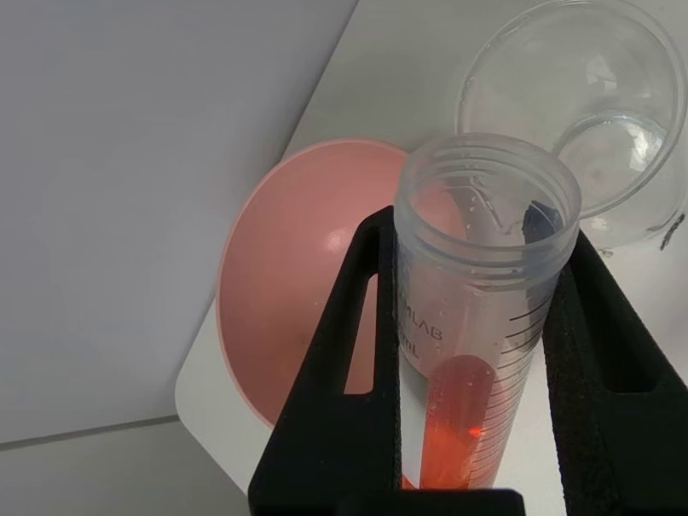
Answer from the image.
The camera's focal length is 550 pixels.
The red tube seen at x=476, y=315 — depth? around 4.0 in
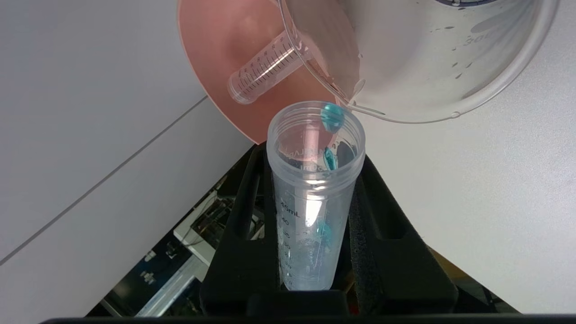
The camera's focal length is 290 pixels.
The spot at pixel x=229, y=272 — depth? around 2.8 in
